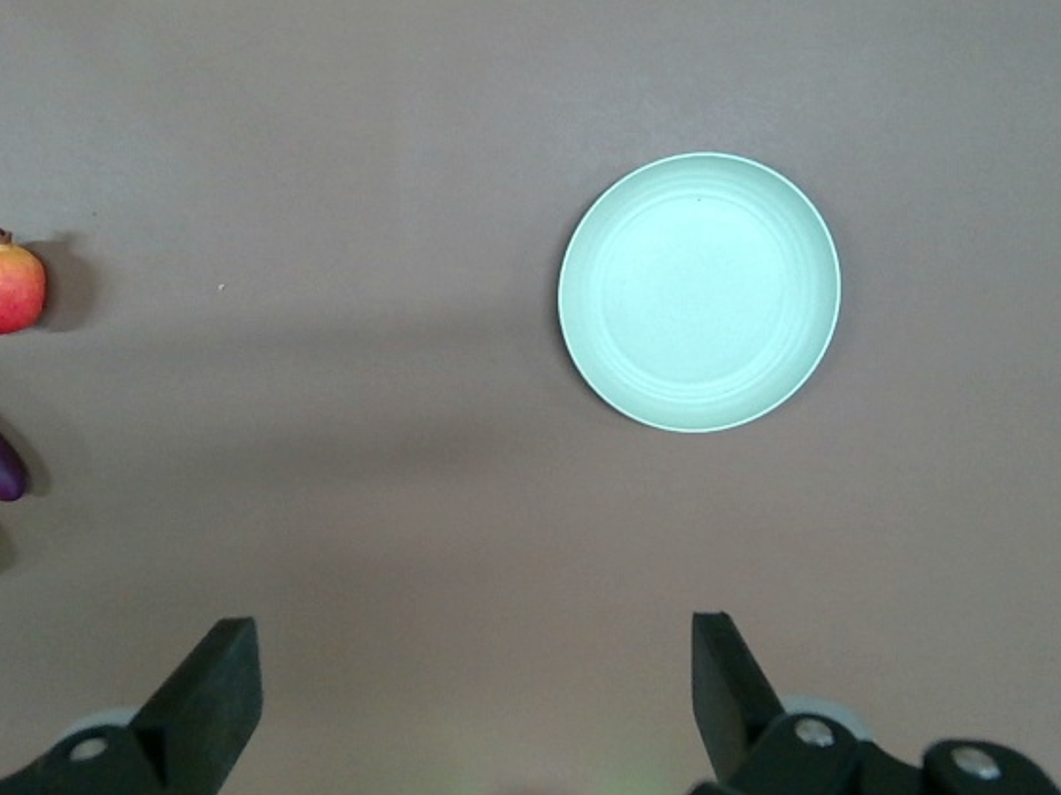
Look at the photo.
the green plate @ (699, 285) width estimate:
22.5 cm
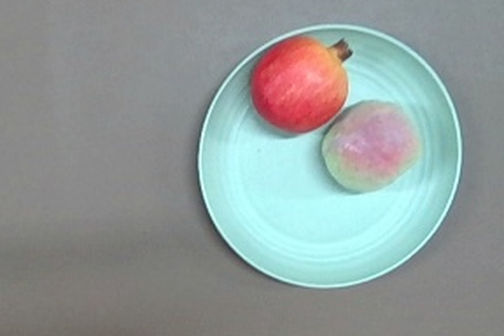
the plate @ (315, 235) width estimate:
22.6 cm
